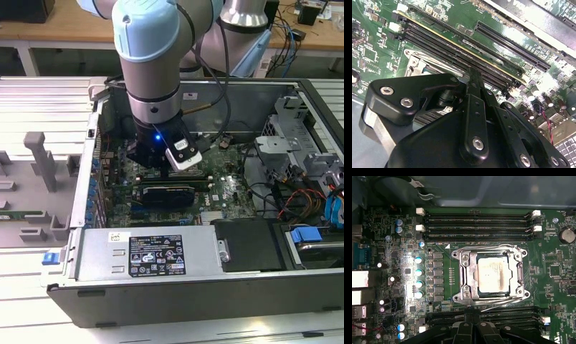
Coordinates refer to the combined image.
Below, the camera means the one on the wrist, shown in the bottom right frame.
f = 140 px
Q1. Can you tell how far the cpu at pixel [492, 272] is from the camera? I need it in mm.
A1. 176mm

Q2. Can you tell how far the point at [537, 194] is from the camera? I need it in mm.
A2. 163mm

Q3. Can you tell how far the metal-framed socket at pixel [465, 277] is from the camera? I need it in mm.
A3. 174mm

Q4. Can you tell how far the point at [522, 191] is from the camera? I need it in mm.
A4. 158mm

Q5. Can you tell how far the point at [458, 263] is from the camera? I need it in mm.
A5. 180mm

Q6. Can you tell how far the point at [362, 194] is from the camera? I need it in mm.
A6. 131mm

